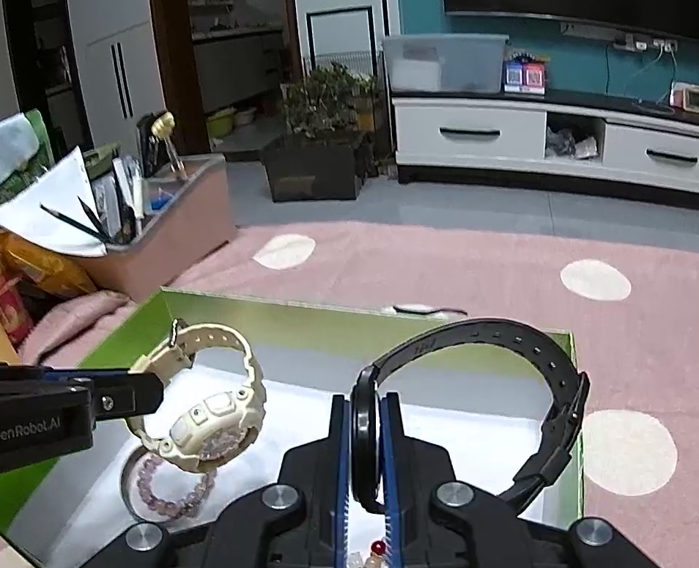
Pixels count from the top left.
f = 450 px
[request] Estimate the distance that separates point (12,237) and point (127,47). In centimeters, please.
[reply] 251.1 cm
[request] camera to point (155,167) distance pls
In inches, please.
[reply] 19.6 in
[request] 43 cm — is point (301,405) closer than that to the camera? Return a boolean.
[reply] True
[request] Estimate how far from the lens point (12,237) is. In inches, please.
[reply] 14.9 in
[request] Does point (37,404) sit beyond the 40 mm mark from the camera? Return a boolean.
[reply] True
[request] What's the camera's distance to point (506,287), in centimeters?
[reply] 39.3 cm
